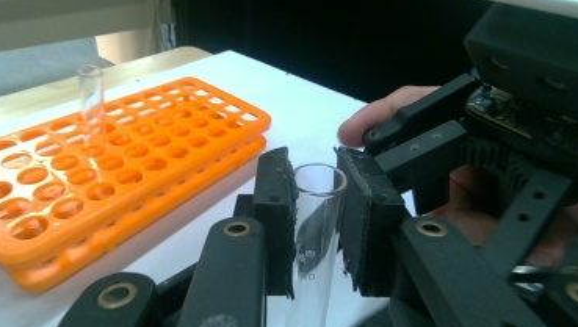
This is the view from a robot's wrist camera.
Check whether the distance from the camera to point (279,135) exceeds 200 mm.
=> yes
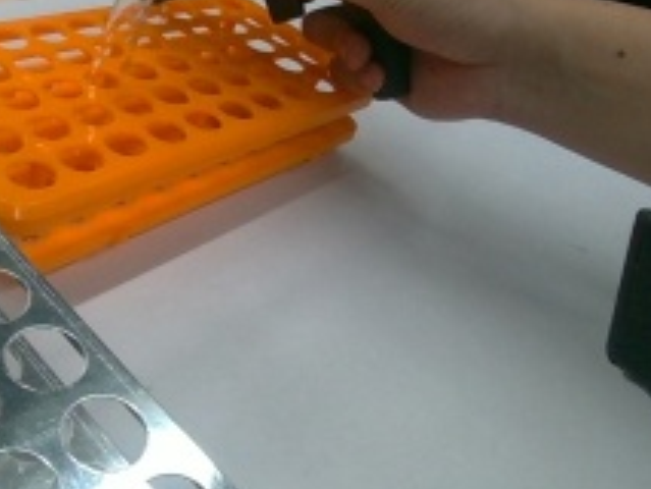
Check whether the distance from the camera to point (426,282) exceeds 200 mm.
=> yes
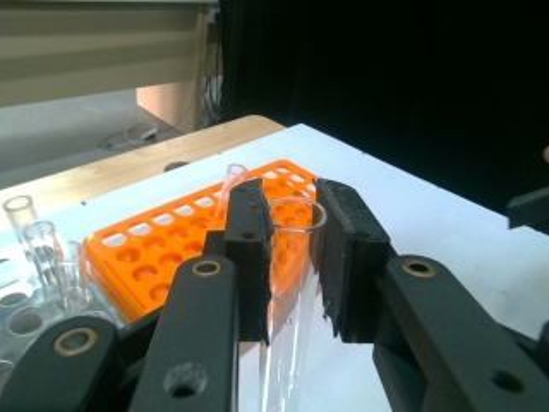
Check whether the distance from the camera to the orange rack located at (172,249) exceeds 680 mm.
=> no
